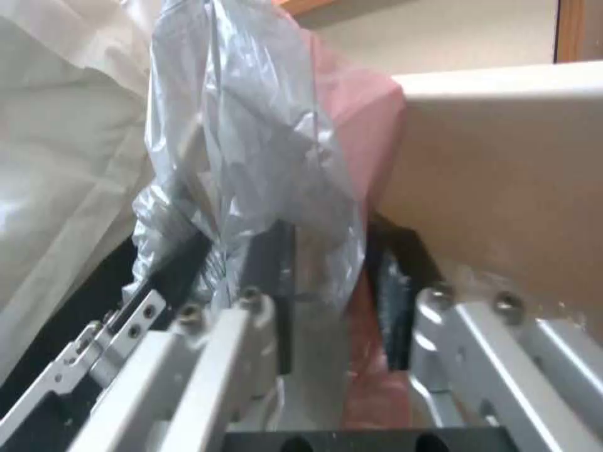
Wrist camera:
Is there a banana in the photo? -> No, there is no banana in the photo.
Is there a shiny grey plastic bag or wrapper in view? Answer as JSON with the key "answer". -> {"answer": "yes"}
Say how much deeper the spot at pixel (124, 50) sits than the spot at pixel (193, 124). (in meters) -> ~0.205 m
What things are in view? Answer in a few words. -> gripper, grey plastic, pink plastic, pale sheet, box-like bin
